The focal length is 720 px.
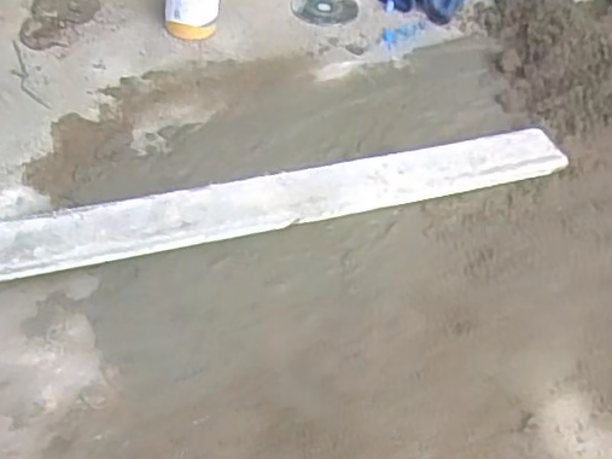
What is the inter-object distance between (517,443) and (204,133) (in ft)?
1.461

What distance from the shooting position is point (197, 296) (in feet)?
2.220

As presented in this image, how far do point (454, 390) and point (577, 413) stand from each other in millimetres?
109

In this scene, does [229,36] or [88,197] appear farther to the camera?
[229,36]

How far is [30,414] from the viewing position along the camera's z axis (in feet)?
1.865

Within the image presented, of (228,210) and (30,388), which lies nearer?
(30,388)

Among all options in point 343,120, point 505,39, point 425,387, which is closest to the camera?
point 425,387

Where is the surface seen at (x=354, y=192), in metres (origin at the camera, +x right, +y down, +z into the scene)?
(0.048, -0.037, 0.757)

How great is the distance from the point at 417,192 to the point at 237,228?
0.200m

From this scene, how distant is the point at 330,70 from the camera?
889 millimetres

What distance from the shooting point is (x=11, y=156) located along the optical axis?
0.723 m

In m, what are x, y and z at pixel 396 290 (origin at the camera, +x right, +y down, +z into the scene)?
(0.087, 0.060, 0.721)

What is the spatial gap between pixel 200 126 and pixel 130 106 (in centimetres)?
8.2

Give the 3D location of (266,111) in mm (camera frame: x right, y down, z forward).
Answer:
(-48, -135, 836)

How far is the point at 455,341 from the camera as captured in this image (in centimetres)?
69.2

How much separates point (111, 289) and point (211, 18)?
387 millimetres

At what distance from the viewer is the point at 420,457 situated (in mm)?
615

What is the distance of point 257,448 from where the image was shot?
1.949 ft

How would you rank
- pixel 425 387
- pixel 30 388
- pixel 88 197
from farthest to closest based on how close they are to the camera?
1. pixel 88 197
2. pixel 425 387
3. pixel 30 388

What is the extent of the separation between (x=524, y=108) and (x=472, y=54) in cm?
10.0

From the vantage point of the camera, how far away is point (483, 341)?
0.698 meters

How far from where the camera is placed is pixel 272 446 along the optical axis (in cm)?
59.8

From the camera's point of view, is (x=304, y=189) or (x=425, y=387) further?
(x=304, y=189)
